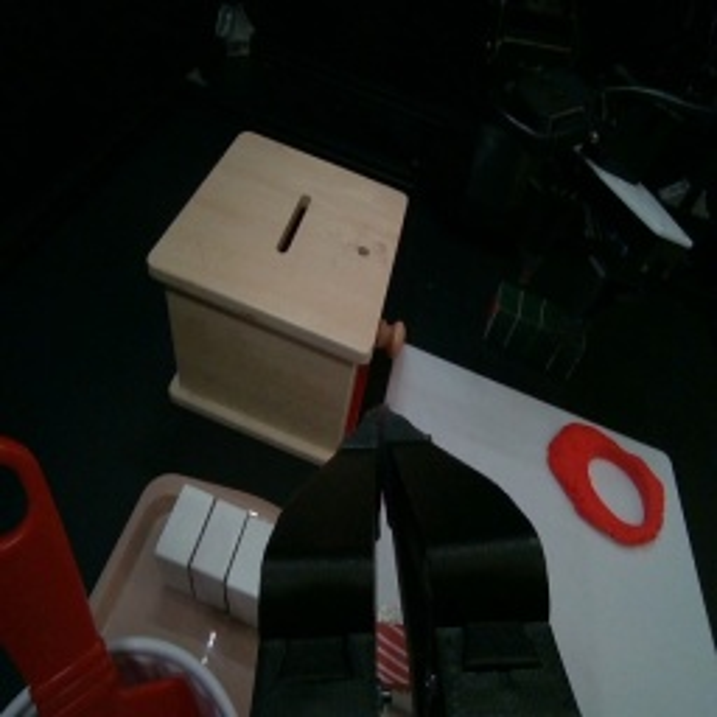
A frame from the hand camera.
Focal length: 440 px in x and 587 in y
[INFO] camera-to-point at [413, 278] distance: 46.4 cm
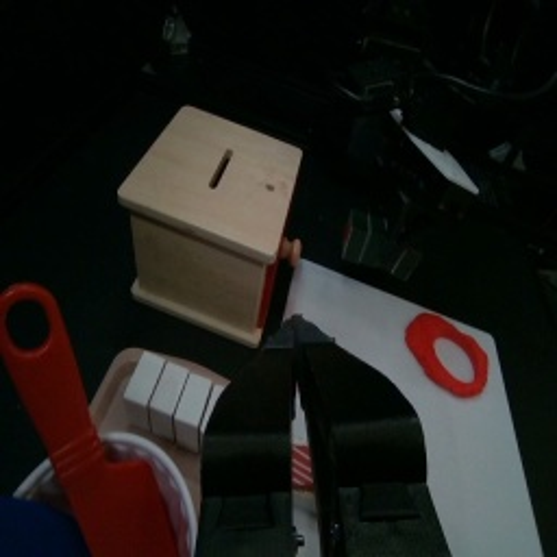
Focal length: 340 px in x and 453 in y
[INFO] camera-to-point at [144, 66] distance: 60.8 cm
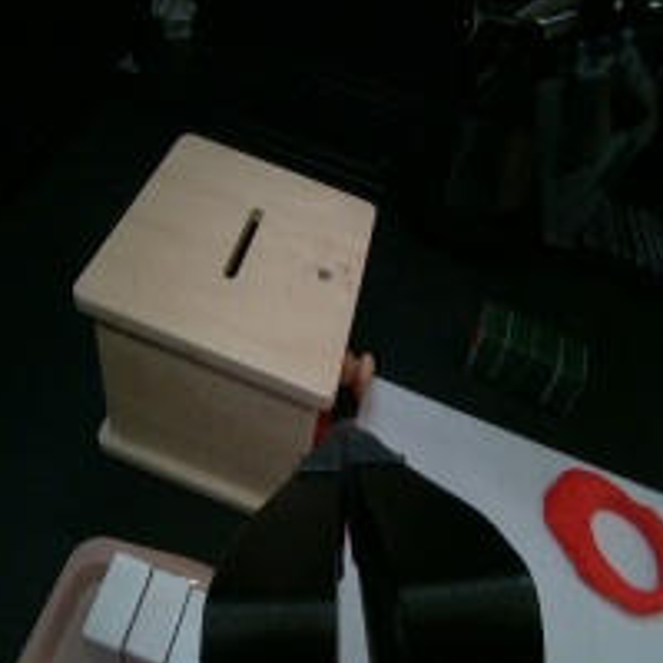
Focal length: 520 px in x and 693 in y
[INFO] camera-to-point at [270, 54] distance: 67.4 cm
